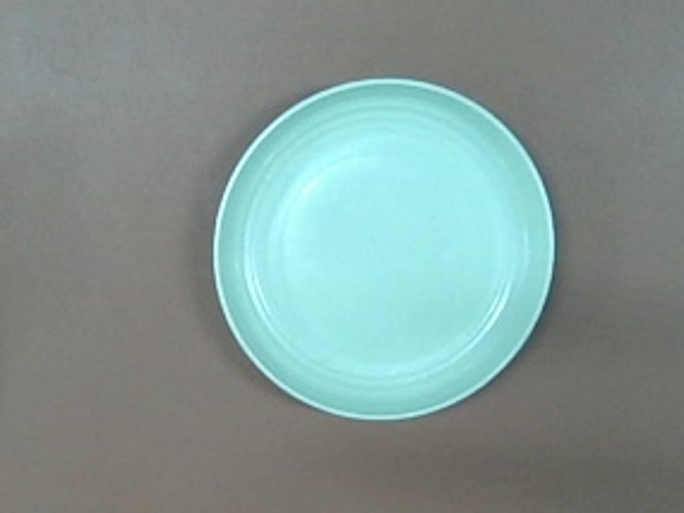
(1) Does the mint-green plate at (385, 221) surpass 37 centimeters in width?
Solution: no
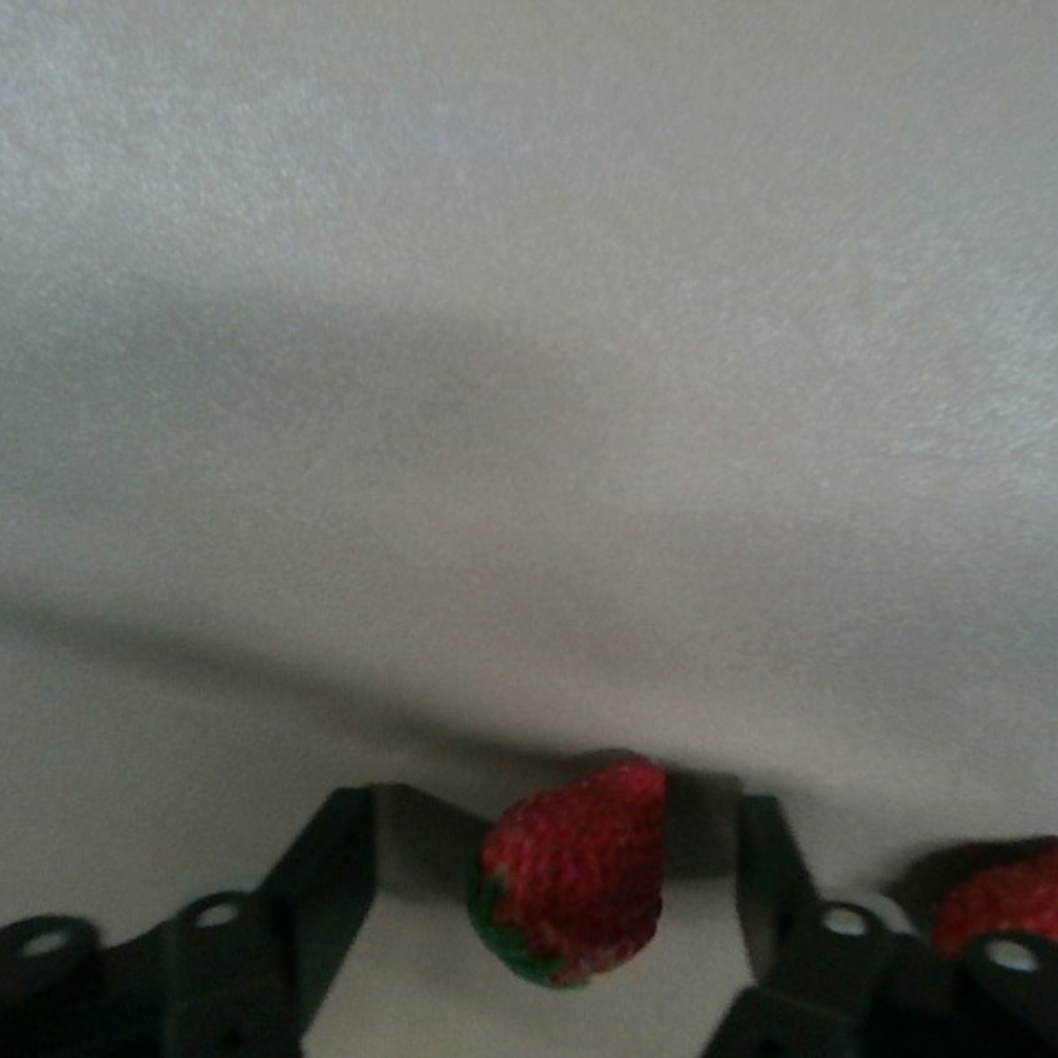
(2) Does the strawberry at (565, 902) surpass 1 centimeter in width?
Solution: yes
